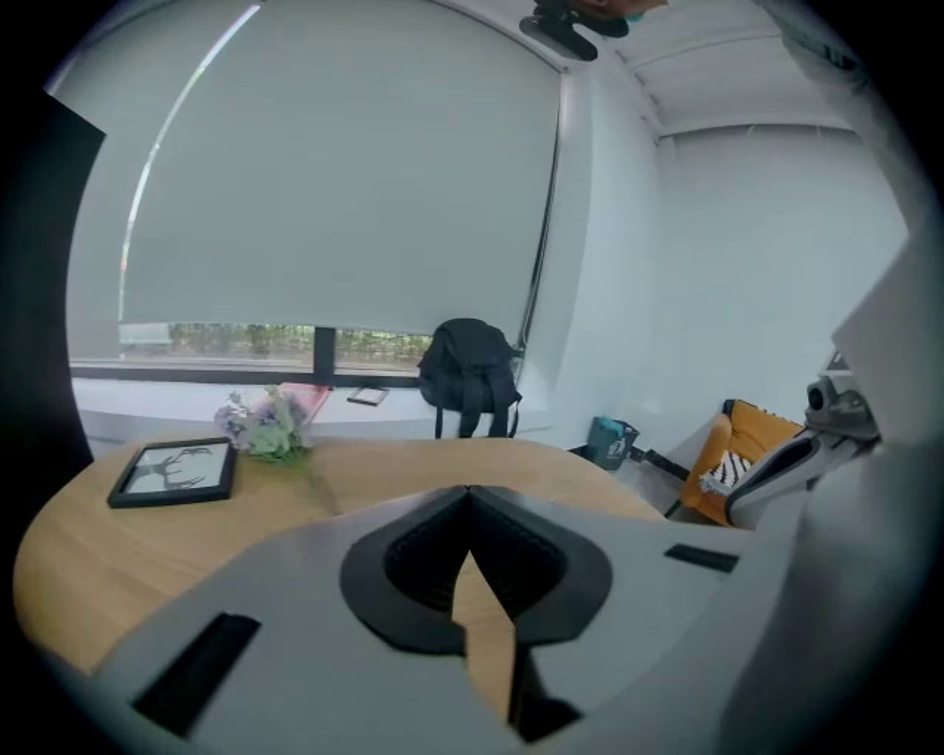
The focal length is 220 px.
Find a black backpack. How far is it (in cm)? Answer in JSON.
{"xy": [469, 375], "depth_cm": 77.9}
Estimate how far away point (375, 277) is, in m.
0.70
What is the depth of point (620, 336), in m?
1.15
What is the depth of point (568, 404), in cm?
106.0
